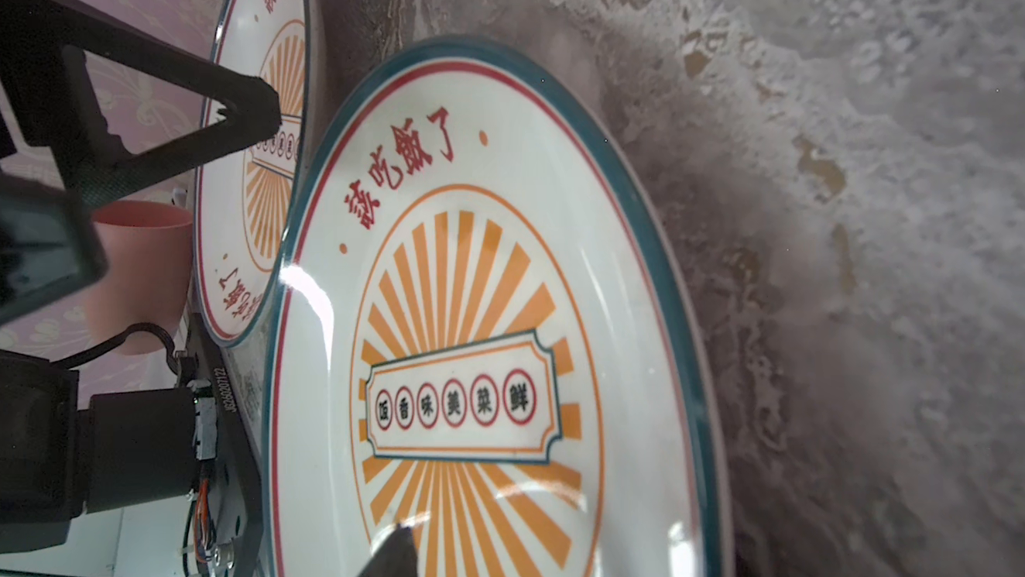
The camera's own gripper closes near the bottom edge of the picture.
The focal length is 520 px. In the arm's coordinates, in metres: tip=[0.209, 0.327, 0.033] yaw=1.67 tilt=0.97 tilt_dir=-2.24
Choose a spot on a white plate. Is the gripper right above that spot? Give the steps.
White plate: at (492, 393)
Going straight down, the gripper lands at: (598, 535)
Gap right in the picture ≈ -0.035 m
Gap up in the picture ≈ 0.024 m
Picture right, in the arm's axes = (cos(yaw), sin(yaw)) = (cos(1.67), sin(1.67)) = (-0.099, 0.995)
Picture up, in the arm's axes = (-sin(yaw), cos(yaw)) = (-0.995, -0.099)
Move = gap right * picture right + gap up * picture up = -0.035 * (-0.099, 0.995) + 0.024 * (-0.995, -0.099) = (-0.020, -0.037) m
Target = tip + move = (0.209, 0.327) + (-0.020, -0.037) = (0.189, 0.290) m
Distance to move = sqrt((-0.020)^2 + (-0.037)^2) = 0.042 m
Lined up (within 0.02 m)? 0.042 >= 0.02, so no
